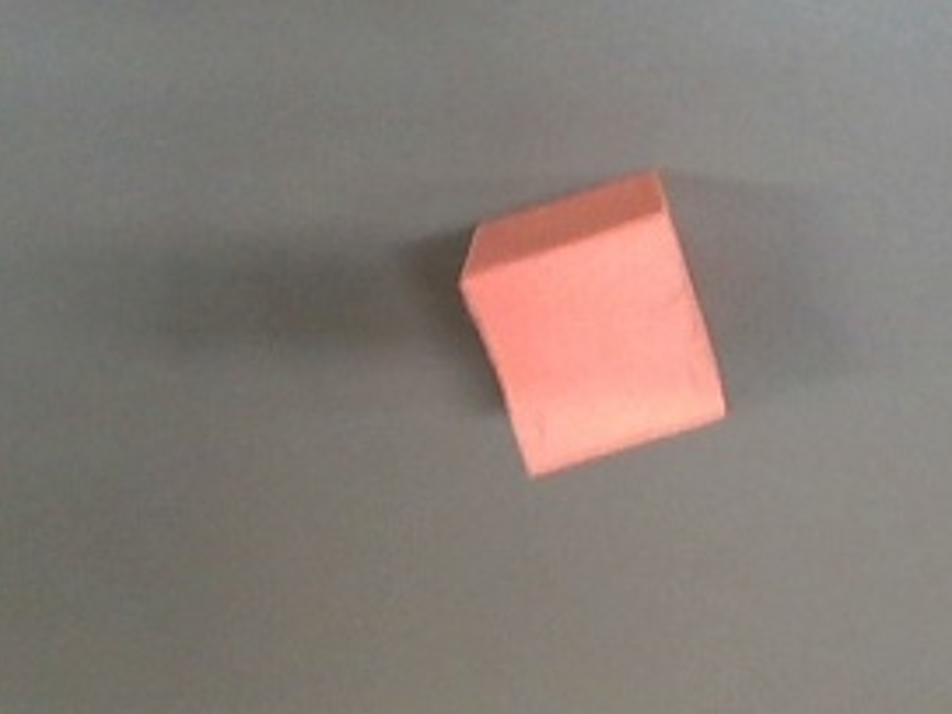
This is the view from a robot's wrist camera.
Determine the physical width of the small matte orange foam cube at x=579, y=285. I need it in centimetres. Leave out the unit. 5.8
